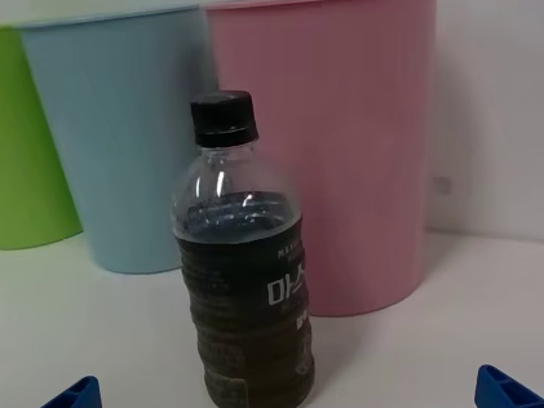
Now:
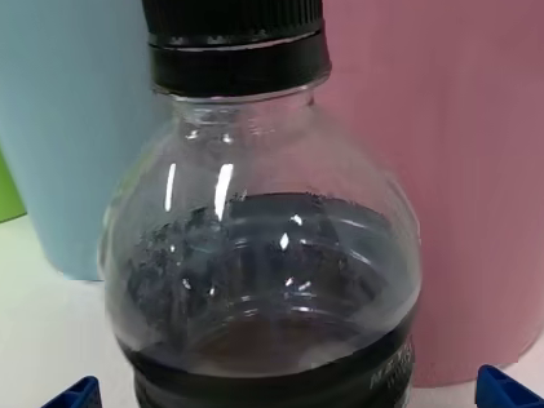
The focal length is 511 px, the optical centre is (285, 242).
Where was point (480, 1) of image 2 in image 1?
[338, 101]
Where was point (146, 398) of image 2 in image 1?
[190, 269]
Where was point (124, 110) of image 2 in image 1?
[156, 158]
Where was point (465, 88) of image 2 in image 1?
[338, 141]
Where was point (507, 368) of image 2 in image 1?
[392, 305]
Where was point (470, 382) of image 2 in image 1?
[368, 314]
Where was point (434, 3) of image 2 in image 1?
[317, 102]
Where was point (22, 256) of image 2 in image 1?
[77, 261]
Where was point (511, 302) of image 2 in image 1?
[386, 260]
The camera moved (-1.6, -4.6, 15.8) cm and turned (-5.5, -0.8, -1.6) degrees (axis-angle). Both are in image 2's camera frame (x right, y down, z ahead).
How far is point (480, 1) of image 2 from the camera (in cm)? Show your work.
Same point in image 1: (338, 101)
Lens distortion: small
Without the rotation = (338, 101) rotated by (5.5, 0.8, 1.6) degrees = (352, 48)
Shift in x = 352 - 480 = -128 px
Pixels from centre = 352 - 285 = 67 px
Depth = (focal length × move right - pixels from centre × move ahead) / shift = (511 × (-1.6) - 67 × 15.8) / (-128) = (-817.6 - 1058.6) / (-128) = -1876.2 / (-128) = 14.7 cm
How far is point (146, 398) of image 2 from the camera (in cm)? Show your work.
Same point in image 1: (190, 269)
Lens distortion: small
Without the rotation = (190, 269) rotated by (5.5, 0.8, 1.6) degrees = (197, 217)
Shift in y = 217 - 398 = -181 px
Pixels from centre = 217 - 242 = -25 px
Depth = (focal length × move down - pixels from centre × move ahead) / shift = (511 × (-4.6) - (-25) × 15.8) / (-181) = (-2350.6 - (-395)) / (-181) = -1955.6 / (-181) = 10.8 cm
